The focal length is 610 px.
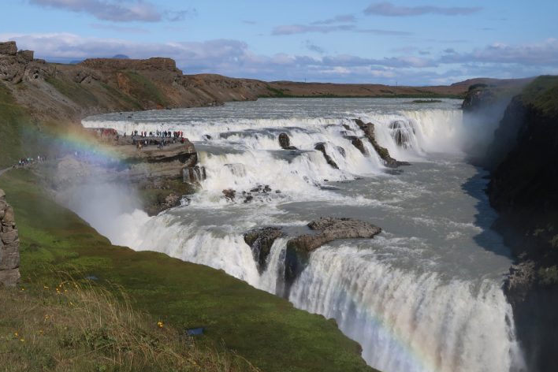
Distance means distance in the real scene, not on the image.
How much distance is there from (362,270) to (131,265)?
1085 centimetres

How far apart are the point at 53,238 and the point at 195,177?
49.0ft

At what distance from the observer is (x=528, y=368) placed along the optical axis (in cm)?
2283

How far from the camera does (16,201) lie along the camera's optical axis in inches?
1435

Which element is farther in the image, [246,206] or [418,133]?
[418,133]

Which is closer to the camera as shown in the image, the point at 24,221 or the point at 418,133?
the point at 24,221

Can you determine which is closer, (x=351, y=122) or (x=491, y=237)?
(x=491, y=237)

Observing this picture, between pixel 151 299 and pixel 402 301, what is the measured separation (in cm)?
1034

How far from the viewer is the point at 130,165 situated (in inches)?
1767

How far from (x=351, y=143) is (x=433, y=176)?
353 inches

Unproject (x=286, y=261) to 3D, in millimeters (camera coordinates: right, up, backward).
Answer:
(375, -3803, -30745)

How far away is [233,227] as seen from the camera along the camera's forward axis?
35782 mm

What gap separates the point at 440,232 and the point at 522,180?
10.4 m

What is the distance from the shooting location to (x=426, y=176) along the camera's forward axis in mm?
55619

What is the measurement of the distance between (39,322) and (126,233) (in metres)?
29.0

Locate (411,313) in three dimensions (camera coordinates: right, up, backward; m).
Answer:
(5.44, -5.25, -25.16)

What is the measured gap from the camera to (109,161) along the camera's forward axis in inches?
1757

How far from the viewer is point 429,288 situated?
2556 centimetres

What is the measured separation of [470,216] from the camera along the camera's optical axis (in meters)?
39.1

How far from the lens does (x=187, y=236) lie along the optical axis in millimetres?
35644

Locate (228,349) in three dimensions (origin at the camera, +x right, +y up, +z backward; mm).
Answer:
(-1592, -5198, -19291)

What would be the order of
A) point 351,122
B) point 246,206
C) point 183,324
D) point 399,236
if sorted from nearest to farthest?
point 183,324, point 399,236, point 246,206, point 351,122

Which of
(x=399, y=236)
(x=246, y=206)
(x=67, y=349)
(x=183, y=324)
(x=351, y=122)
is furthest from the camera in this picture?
(x=351, y=122)
